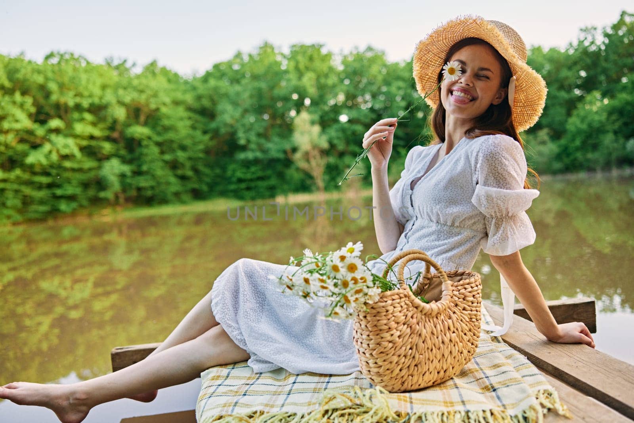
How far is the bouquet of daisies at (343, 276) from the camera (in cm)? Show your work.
Endpoints: (277, 282), (397, 282)
Actual span: about 24.1 cm
Span in pixels = 397 - 277 = 120 px
Focal length: about 460 px
Depth = focal length * actual span / span in pixels = 460 * 24.1 / 120 = 92.4 cm
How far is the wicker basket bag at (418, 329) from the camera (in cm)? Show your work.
Endpoints: (417, 250), (417, 390)
Actual span: about 30.3 cm
Span in pixels = 390 - 250 = 140 px
Depth = focal length * actual span / span in pixels = 460 * 30.3 / 140 = 99.6 cm
